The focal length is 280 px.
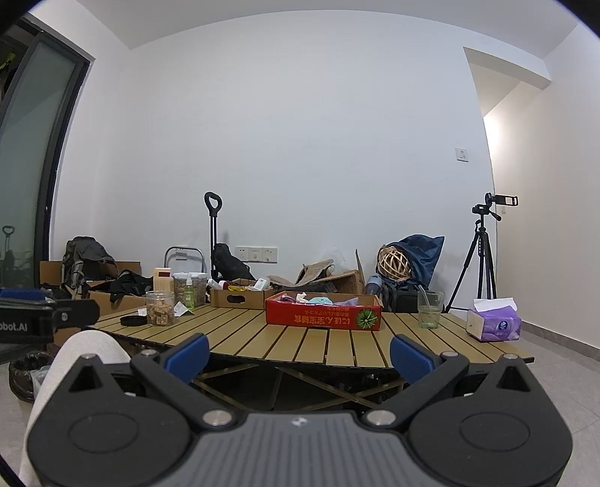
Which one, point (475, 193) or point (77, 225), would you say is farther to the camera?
point (77, 225)

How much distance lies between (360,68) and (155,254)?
1910 millimetres

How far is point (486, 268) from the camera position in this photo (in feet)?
3.785

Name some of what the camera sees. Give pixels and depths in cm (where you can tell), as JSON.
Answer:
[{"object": "shallow red cardboard box", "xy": [323, 315], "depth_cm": 76.6}, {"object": "bin", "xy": [27, 375]}, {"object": "slatted wooden table", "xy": [301, 338], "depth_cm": 68.0}]

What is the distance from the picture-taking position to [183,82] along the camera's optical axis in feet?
5.405

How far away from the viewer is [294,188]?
5.273ft

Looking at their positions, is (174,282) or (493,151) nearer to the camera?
(174,282)

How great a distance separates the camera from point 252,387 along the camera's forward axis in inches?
26.13

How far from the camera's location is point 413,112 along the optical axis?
1.506m

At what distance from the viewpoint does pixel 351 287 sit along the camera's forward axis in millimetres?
1196

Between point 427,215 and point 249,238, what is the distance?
1079 mm

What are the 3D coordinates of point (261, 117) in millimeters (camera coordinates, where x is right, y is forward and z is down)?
(-257, 1609, -995)

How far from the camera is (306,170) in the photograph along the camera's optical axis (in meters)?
1.596

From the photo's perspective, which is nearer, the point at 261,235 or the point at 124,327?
the point at 124,327

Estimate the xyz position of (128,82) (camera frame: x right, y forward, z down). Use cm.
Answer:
(-152.8, 168.6, -166.6)

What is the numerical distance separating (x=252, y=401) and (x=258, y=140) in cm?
151.7

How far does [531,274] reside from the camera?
203.6 centimetres

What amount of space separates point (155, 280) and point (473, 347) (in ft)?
3.397
